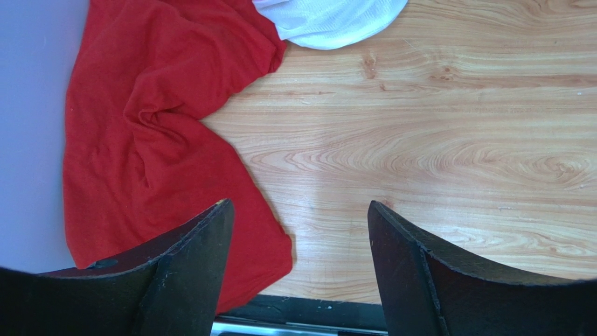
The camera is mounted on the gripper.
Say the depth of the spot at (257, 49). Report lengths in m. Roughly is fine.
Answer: It's roughly 0.37 meters from the lens.
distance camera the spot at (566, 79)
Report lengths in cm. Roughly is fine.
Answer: About 34 centimeters.
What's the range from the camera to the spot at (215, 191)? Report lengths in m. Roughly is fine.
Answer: Around 0.37 meters.
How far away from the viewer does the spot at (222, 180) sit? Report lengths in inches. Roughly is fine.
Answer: I'd say 15 inches.
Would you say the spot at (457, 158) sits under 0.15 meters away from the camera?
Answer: no
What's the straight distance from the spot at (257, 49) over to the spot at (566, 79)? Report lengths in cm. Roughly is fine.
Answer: Roughly 36 centimeters in a straight line.
